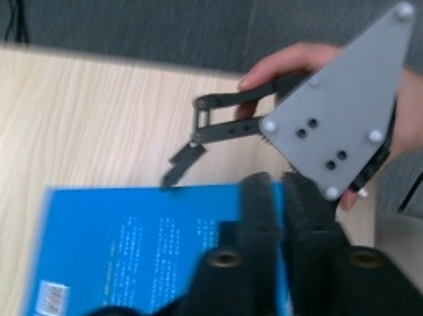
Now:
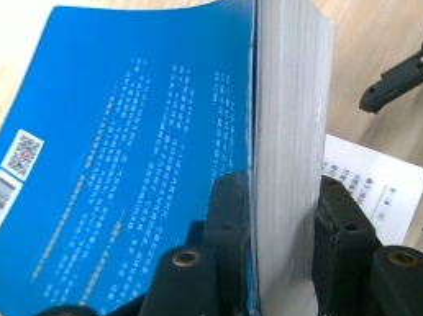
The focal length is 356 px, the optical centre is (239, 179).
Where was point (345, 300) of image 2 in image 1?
on the gripper
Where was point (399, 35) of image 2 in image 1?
[234, 167]
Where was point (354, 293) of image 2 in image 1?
on the gripper
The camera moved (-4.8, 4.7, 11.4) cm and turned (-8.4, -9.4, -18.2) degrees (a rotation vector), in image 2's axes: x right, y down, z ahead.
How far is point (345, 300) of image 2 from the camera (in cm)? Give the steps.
Match in image 1: it moves with the camera, so can't triangulate
Depth by eye ≈ 7.8 cm
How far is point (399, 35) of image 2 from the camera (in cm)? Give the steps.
Match in image 1: (234, 167)
Lens distortion: small
With the camera's turn undone = (234, 167) rotated by (8.4, 9.4, 18.2) degrees = (305, 123)
Disparity in x = 305 − 399 = -94 px
Pixels from centre = 305 − 239 = 66 px
Depth = (focal length × move right − pixels from centre × move ahead) / disparity = (356 × (-4.8) − 66 × 11.4) / (-94) = (-1708.8 − 752.4) / (-94) = -2461.2 / (-94) = 26.2 cm
